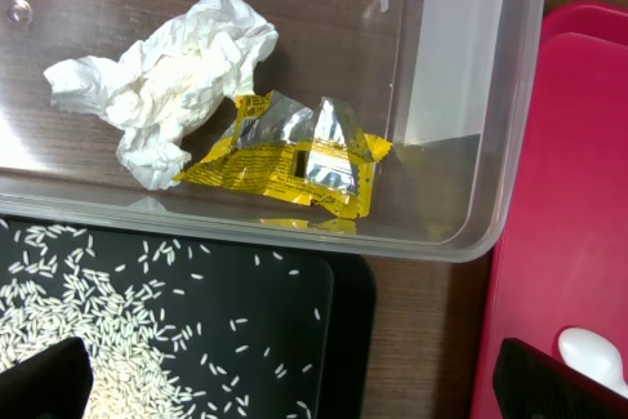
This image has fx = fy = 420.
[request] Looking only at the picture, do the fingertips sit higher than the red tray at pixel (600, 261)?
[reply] No.
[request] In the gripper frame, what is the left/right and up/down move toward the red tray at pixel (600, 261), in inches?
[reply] 8.0 right; 3.1 down
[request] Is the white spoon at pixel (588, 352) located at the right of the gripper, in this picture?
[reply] Yes.
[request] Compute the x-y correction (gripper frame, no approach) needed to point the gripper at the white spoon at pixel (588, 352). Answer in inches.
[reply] 7.5 right; 5.1 down
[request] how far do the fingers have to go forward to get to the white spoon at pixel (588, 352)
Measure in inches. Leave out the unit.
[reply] 5.2
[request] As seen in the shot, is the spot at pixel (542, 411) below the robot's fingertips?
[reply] Yes.
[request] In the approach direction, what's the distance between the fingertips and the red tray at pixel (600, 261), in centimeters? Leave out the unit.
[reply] 16.5
